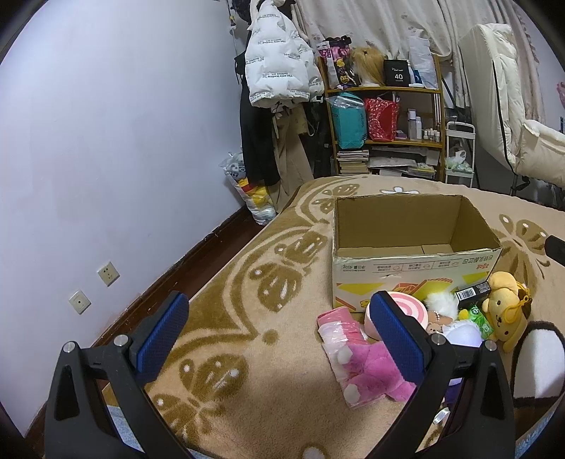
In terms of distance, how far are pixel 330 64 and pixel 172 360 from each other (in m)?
1.362

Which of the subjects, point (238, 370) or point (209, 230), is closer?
point (238, 370)

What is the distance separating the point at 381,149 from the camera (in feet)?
3.759

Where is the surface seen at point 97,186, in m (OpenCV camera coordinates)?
(-0.763, -0.183, 0.661)

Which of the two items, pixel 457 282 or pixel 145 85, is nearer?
pixel 457 282

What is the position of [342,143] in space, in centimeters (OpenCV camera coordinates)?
(36.2, -50.5, 115.1)

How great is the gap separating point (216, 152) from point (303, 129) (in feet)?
1.751

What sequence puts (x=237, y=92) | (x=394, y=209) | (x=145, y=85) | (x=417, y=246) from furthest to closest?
1. (x=237, y=92)
2. (x=145, y=85)
3. (x=417, y=246)
4. (x=394, y=209)

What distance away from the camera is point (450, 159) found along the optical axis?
3.003 feet

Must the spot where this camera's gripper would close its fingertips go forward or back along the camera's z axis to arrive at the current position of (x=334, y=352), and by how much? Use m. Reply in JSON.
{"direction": "forward", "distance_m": 0.089}

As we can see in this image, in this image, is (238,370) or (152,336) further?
(238,370)

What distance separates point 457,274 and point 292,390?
24.9cm

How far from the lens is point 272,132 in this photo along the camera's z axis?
1.110 metres

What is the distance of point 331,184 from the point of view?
70.2 centimetres

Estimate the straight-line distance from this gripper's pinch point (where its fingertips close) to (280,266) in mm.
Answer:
277

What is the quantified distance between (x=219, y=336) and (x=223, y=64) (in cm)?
147.9

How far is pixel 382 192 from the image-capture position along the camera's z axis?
0.555m

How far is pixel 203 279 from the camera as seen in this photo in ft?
3.697

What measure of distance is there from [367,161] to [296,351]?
1.206m

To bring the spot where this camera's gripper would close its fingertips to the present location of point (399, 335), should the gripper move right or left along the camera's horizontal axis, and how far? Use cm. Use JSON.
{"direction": "right", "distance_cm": 4.8}

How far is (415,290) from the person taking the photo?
23.5 centimetres

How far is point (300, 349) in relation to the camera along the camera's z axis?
9.85 inches

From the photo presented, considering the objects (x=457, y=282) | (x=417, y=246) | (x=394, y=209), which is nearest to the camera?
(x=457, y=282)

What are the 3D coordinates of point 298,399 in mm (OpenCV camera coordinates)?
(21, 191, 192)

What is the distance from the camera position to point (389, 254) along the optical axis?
14.13 inches

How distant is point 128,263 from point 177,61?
1086mm

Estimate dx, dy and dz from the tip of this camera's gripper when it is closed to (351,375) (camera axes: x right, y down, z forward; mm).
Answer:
(78, 123, 60)
